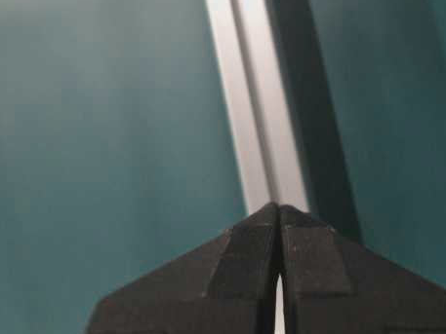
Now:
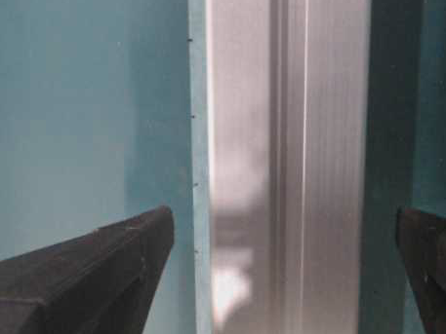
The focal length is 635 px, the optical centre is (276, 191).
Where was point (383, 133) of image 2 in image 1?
[322, 135]
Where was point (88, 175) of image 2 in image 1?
[191, 185]
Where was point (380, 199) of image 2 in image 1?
[329, 166]
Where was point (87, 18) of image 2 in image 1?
[182, 114]
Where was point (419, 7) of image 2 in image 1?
[324, 76]
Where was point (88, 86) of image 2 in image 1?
[186, 143]
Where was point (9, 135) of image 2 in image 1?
[154, 174]
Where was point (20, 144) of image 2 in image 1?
[159, 177]
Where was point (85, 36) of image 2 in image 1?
[182, 122]
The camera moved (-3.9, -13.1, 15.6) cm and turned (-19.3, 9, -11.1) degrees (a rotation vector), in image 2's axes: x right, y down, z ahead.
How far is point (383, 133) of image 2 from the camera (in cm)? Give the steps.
Match in image 1: (322, 135)
Lens distortion: small
Corrected for the turn = (322, 135) rotated by (19.3, -9, 11.1) degrees = (254, -94)
Parallax in y = -94 - 133 = -227 px
Pixels from centre = -94 - 191 = -285 px
Depth = (focal length · move down - pixels from centre · move ahead) / parallax = (635 · (-13.1) - (-285) · 15.6) / (-227) = (-8318.5 - (-4446)) / (-227) = -3872.5 / (-227) = 17.1 cm
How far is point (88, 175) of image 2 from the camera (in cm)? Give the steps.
Match in image 1: (191, 185)
Lens distortion: small
Corrected for the turn = (191, 185) rotated by (19.3, -9, 11.1) degrees = (102, -71)
Parallax in y = -71 - 175 = -246 px
Pixels from centre = -71 - 191 = -262 px
Depth = (focal length · move down - pixels from centre · move ahead) / parallax = (635 · (-13.1) - (-262) · 15.6) / (-246) = (-8318.5 - (-4087.2)) / (-246) = -4231.3 / (-246) = 17.2 cm
